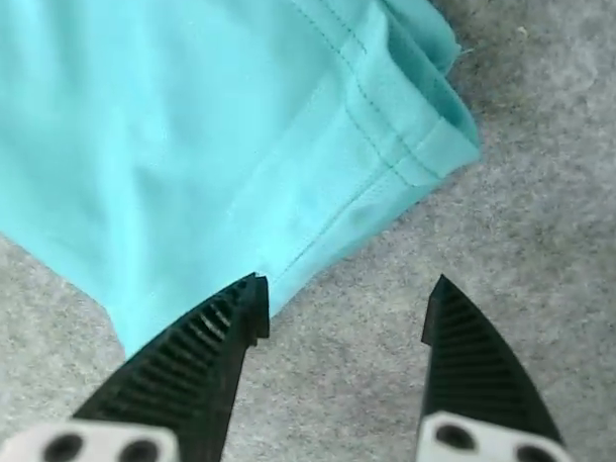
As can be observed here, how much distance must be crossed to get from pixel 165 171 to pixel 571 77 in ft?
0.502

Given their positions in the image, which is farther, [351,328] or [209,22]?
[351,328]

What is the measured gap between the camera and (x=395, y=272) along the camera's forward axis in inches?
7.66

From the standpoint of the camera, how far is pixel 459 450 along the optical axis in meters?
0.074

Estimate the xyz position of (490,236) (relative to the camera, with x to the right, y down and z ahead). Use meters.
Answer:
(0.068, 0.002, 0.174)

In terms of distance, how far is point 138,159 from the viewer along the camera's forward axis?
7.67 inches

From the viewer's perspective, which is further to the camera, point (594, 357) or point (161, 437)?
point (594, 357)

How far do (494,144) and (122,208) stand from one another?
159 mm

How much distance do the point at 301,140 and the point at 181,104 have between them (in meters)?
0.050

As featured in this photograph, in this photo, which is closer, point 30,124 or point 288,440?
point 30,124

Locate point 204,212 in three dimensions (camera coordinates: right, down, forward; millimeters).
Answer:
(-46, -8, 201)

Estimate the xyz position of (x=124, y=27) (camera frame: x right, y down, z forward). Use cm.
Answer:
(-6.9, -7.6, 17.0)

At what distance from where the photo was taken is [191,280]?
220 millimetres

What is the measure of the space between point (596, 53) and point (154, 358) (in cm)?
14.9

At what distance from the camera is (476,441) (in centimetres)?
7.4

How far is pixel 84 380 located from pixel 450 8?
293mm

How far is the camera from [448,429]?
0.078 meters

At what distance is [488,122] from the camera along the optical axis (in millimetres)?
156

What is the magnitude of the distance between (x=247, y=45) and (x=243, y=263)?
91mm

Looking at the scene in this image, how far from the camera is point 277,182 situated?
0.182m

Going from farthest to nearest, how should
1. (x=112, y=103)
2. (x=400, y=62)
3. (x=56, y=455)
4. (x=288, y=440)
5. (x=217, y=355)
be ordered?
(x=288, y=440) > (x=112, y=103) > (x=400, y=62) > (x=217, y=355) > (x=56, y=455)

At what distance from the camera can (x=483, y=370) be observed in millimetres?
93

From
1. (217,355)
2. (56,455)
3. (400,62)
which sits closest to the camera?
(56,455)
